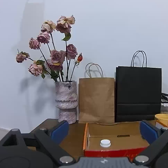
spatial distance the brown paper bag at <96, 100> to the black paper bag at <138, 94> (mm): 233
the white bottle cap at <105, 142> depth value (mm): 450
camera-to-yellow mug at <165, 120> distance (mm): 499
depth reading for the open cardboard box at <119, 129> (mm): 531
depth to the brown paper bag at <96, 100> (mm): 722
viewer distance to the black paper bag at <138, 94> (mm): 644
